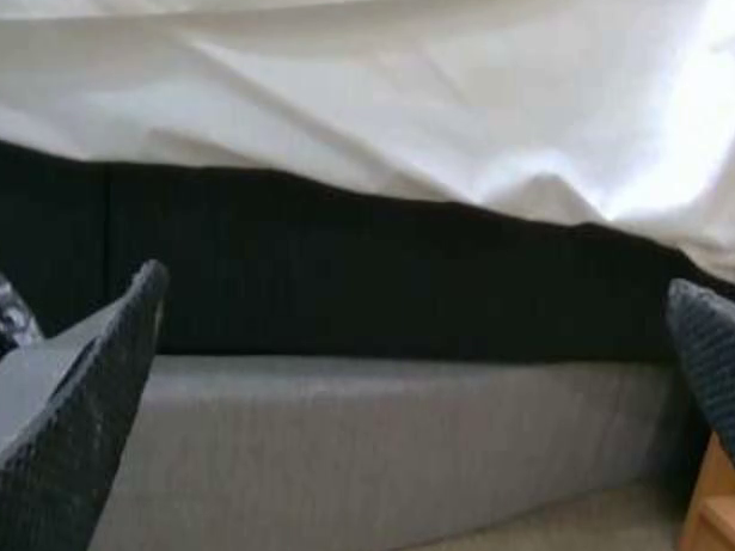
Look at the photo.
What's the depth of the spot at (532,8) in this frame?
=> About 51.2 centimeters.
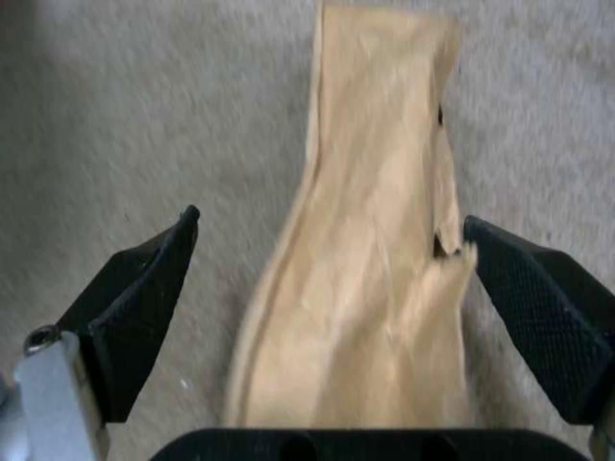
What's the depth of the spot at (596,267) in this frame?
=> About 14.3 centimeters.
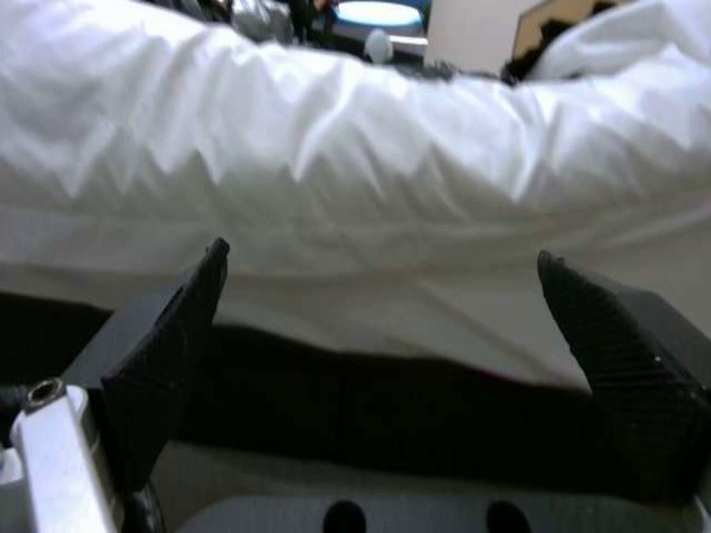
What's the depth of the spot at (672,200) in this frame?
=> About 36.3 centimeters.
